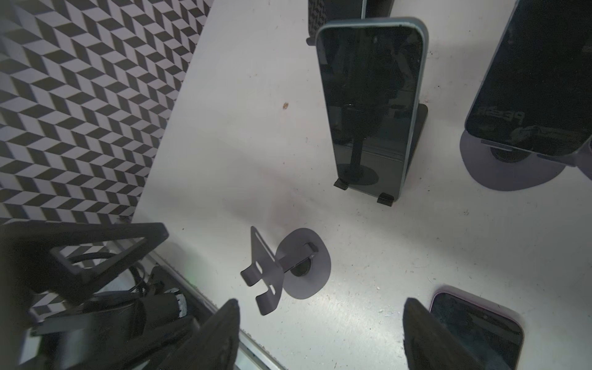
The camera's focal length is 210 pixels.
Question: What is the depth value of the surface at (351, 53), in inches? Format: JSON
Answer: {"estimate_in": 5.2}

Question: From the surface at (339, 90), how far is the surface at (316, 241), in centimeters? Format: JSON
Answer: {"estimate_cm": 18.2}

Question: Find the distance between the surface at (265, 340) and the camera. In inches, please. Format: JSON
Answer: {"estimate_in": 11.3}

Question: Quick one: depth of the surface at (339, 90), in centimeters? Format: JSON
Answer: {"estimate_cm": 15.4}

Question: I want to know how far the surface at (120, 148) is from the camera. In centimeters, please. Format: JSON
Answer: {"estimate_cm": 44.7}

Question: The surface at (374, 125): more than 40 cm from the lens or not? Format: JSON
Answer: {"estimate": false}

